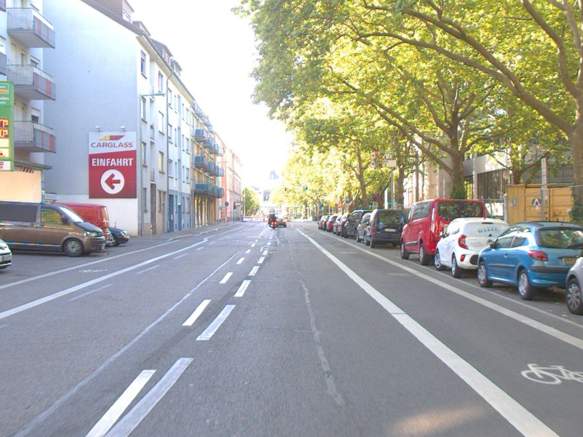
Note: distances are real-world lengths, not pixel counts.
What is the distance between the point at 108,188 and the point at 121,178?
1.01 metres

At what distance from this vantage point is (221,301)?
1223 centimetres

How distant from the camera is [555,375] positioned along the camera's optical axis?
6.90m

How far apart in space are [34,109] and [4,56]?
359 inches

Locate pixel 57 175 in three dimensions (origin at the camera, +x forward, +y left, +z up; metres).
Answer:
(46.25, 14.82, 2.61)

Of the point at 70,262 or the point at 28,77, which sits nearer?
the point at 70,262

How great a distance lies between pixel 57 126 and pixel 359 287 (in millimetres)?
36413

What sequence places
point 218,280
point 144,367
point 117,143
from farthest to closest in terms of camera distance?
point 117,143 → point 218,280 → point 144,367

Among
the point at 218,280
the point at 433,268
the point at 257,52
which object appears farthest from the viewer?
the point at 257,52

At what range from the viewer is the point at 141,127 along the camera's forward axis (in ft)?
153

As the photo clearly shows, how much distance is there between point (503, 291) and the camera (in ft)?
46.5

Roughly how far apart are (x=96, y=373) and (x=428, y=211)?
1703 cm

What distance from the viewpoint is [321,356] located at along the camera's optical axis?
7723mm

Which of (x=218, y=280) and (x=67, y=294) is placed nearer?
(x=67, y=294)

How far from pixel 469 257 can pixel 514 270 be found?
355 centimetres

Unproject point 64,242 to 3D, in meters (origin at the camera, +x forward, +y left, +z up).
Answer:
(27.11, 8.45, -0.86)

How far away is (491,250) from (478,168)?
214 ft

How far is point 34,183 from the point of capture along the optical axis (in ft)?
142

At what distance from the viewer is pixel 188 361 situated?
7.39 m

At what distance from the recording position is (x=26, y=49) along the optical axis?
134ft

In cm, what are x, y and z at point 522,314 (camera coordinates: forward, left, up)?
(1099, -348, -138)

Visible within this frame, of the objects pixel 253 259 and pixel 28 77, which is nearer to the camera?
pixel 253 259

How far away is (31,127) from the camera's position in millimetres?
37974
